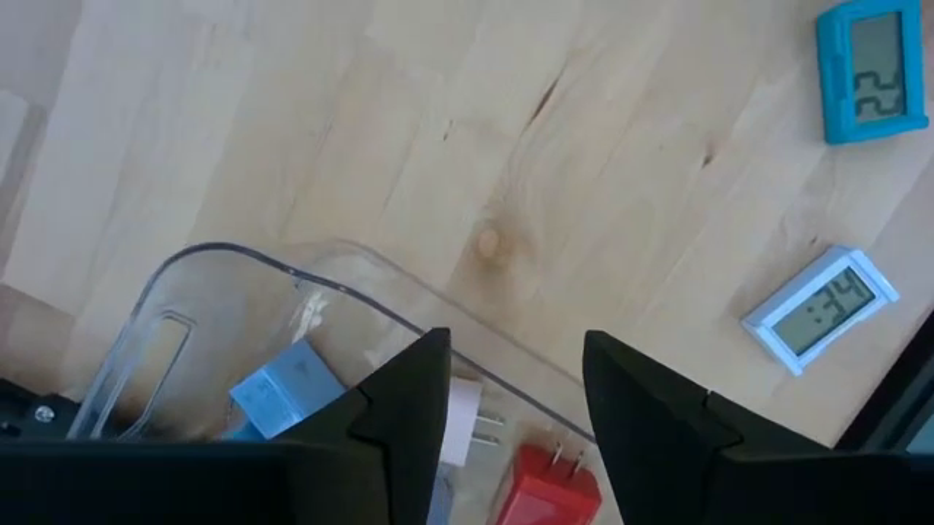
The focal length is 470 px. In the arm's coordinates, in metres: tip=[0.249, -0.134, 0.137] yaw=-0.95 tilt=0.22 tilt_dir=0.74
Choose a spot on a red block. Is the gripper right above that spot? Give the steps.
Red block: pixel (553, 489)
Spot straight below the gripper: (499, 267)
Offset right in the image ≈ 0.028 m
Offset up in the image ≈ -0.112 m
Image right, in the arm's axes = (cos(yaw), sin(yaw)) = (cos(-0.95), sin(-0.95)) = (0.582, -0.813)
Image up, in the arm's axes = (-sin(yaw), cos(yaw)) = (0.813, 0.582)
Move = offset right * image right + offset up * image up = 0.028 * (0.582, -0.813) + (-0.112) * (0.813, 0.582) = (-0.075, -0.088) m
Target = tip + move = (0.249, -0.134) + (-0.075, -0.088) = (0.174, -0.222) m
Distance to move = sqrt((-0.075)^2 + (-0.088)^2) = 0.116 m
Lined up (within 0.02 m)? 0.116 >= 0.02, so no
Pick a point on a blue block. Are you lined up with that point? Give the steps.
Blue block: pixel (285, 394)
Spot straight below the gripper: (499, 267)
Offset right in the image ≈ -0.103 m
Offset up in the image ≈ -0.056 m
Image right, in the arm's axes = (cos(yaw), sin(yaw)) = (cos(-0.95), sin(-0.95)) = (0.582, -0.813)
Image up, in the arm's axes = (-sin(yaw), cos(yaw)) = (0.813, 0.582)
Move = offset right * image right + offset up * image up = -0.103 * (0.582, -0.813) + (-0.056) * (0.813, 0.582) = (-0.105, 0.051) m
Target = tip + move = (0.249, -0.134) + (-0.105, 0.051) = (0.144, -0.083) m
Distance to move = sqrt((-0.105)^2 + 0.051^2) = 0.117 m
Lined up (within 0.02 m)? 0.117 >= 0.02, so no
